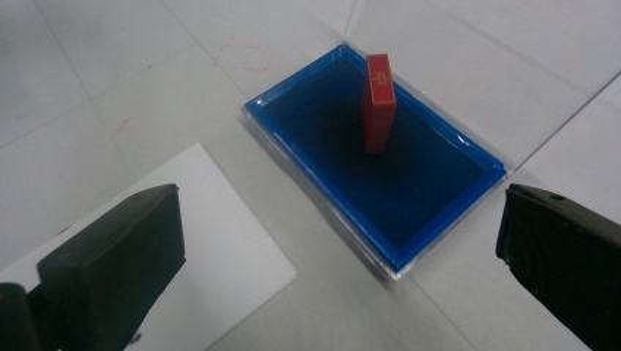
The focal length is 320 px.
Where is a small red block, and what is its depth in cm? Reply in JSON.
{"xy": [380, 103], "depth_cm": 13.9}
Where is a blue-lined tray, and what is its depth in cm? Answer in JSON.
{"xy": [438, 227], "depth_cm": 15.4}
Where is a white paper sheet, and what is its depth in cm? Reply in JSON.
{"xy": [213, 242], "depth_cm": 17.5}
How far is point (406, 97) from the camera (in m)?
0.191
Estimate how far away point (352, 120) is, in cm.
18.8
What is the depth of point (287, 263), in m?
0.167
